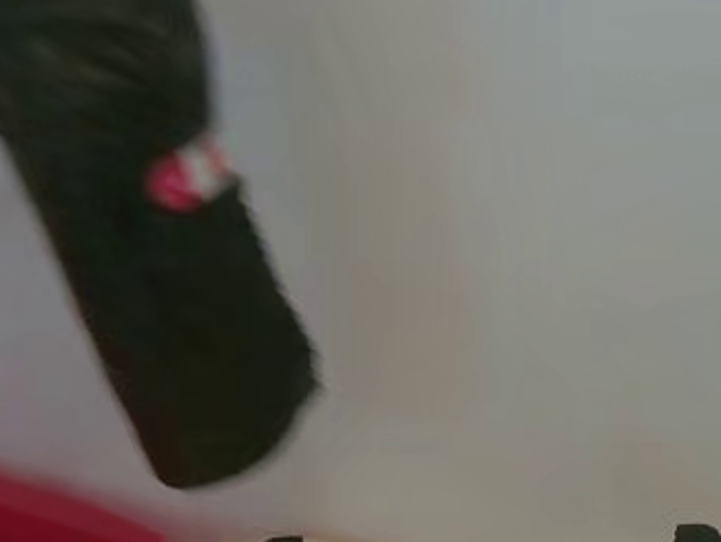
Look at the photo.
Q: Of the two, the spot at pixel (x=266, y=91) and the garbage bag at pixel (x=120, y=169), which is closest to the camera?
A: the garbage bag at pixel (x=120, y=169)
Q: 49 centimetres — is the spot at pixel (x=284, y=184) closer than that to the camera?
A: yes
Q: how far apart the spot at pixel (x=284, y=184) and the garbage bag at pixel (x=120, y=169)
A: approx. 13.6 centimetres
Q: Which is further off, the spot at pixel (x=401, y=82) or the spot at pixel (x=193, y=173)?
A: the spot at pixel (x=401, y=82)
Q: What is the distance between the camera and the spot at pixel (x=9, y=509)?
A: approx. 36.9 centimetres
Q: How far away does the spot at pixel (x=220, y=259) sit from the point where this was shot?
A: approx. 18.9 centimetres
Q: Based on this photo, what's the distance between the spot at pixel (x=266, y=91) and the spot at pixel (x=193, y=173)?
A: approx. 12.1 centimetres
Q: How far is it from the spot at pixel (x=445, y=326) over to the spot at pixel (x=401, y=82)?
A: approx. 8.2 centimetres
